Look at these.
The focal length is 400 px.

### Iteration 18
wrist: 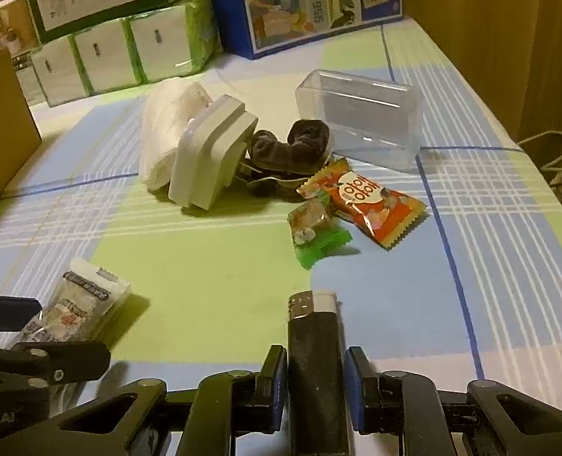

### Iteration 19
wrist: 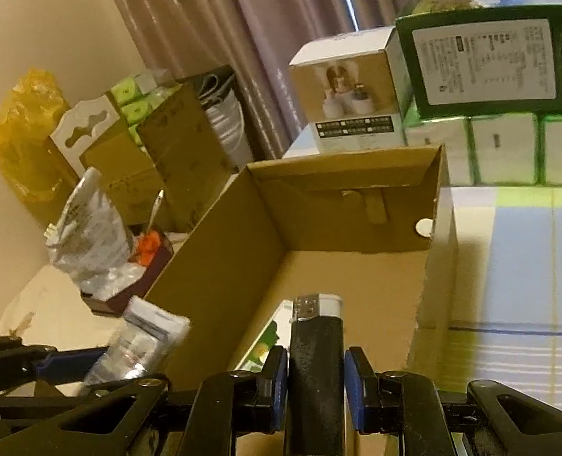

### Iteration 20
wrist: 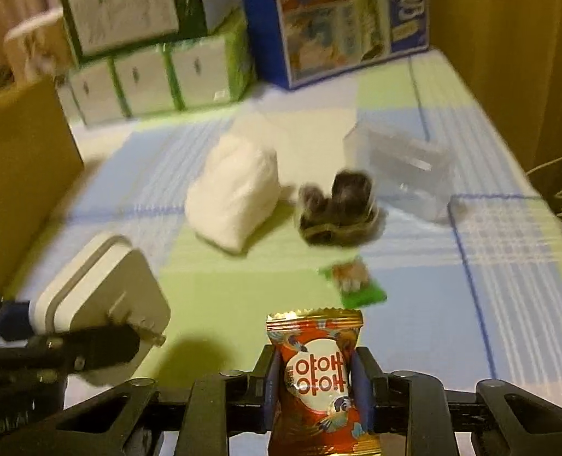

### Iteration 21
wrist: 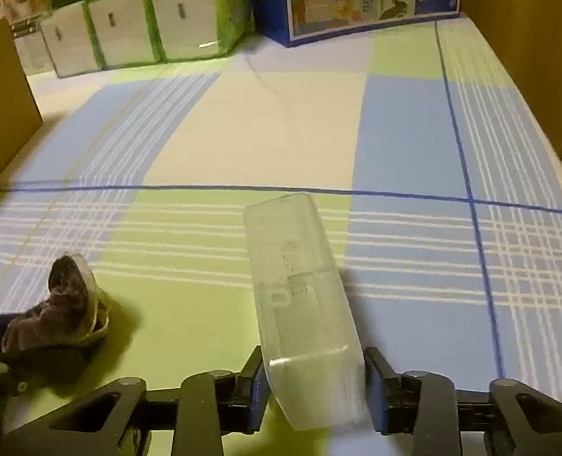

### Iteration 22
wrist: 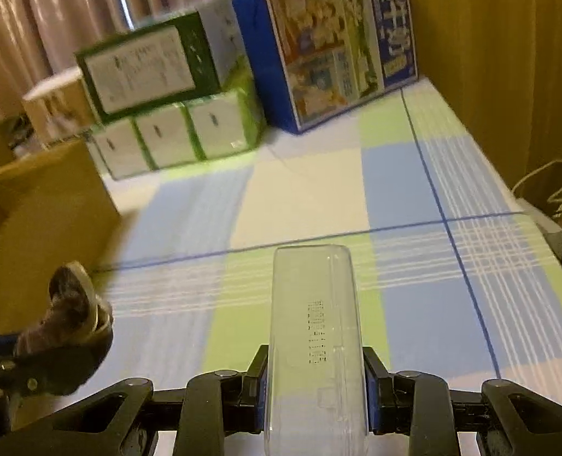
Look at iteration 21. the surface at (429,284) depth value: 199 mm
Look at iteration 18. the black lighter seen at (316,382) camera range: 134 mm
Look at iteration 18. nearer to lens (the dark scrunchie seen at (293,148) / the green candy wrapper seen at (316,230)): The green candy wrapper
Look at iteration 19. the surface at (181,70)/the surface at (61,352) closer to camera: The surface at (61,352)
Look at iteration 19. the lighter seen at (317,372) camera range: 134 mm
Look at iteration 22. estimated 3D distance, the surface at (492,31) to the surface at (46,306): 857 mm
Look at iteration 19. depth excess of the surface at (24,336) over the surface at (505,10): 831 mm
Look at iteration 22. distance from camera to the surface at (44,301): 357 mm
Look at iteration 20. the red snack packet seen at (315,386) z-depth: 129 mm
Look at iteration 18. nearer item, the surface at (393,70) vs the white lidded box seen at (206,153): The white lidded box seen at (206,153)
